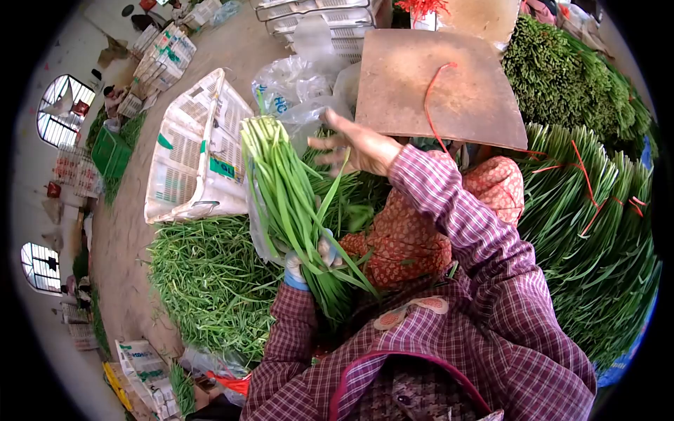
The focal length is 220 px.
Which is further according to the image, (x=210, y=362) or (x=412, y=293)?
(x=210, y=362)

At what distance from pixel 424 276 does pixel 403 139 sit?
1.402ft

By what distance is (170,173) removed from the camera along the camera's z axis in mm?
866

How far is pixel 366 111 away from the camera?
1.482 feet

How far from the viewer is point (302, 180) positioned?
12.48 inches

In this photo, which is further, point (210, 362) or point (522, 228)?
point (210, 362)

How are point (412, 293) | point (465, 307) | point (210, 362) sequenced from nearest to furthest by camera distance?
point (465, 307)
point (412, 293)
point (210, 362)

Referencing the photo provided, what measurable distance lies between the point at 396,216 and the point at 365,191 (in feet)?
0.908

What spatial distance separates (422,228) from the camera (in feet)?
1.223

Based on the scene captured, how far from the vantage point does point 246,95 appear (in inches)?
43.80

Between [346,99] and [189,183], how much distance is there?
91.5 centimetres

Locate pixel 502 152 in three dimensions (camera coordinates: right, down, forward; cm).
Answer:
(57.2, -18.5, 57.8)

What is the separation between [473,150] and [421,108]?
0.416 m

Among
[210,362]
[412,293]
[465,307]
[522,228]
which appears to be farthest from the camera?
[210,362]

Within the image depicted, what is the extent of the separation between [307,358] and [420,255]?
29.9 cm

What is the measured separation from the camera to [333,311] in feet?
1.202

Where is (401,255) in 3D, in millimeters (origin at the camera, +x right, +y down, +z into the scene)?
(115, 92, 380)

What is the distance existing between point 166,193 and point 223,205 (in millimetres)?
440

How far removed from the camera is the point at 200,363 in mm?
584

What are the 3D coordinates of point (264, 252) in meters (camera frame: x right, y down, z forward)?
(-0.257, 0.161, 0.702)

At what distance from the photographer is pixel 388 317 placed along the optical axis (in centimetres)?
27.6

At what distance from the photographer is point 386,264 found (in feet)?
1.273
